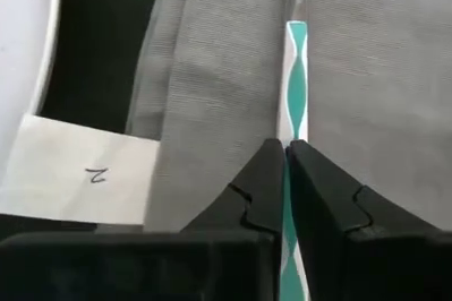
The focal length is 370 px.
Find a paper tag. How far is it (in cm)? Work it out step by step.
Pixel: (80, 168)
Endpoints: (67, 219), (86, 126)
Span in the image = √((86 - 67)² + (219 - 126)²) = 95 px
True span ≈ 2.5 cm
Distance = focal length × true span / span in the image = 370 × 2.5 / 95 = 9.7 cm
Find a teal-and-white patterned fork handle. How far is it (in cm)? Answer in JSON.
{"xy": [295, 79], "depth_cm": 11.0}
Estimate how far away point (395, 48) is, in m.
0.121
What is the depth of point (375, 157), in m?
0.118
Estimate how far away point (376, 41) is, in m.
0.121
